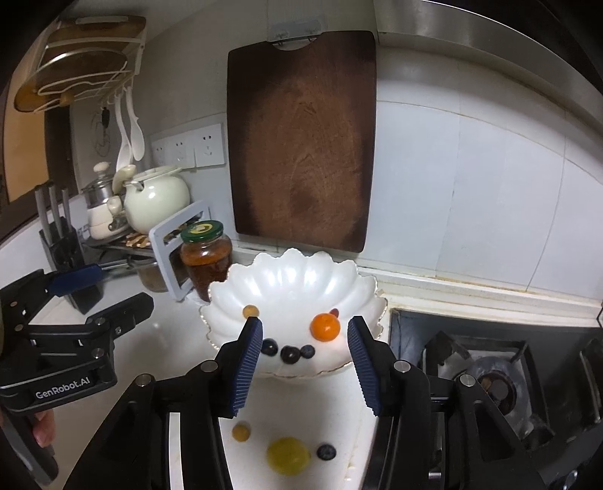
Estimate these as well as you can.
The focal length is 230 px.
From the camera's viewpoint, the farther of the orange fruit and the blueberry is the orange fruit.
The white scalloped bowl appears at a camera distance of 459 mm.
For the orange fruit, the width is 46 mm.
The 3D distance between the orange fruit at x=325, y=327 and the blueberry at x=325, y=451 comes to 181 mm.
